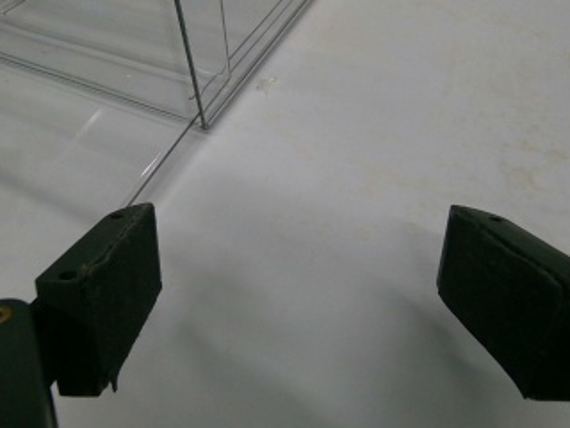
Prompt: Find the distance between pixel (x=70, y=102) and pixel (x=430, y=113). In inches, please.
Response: 6.0

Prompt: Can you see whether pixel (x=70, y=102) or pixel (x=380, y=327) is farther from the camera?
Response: pixel (x=70, y=102)

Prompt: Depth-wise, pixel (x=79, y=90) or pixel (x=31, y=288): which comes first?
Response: pixel (x=31, y=288)

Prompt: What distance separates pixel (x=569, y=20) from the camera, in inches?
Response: 7.5

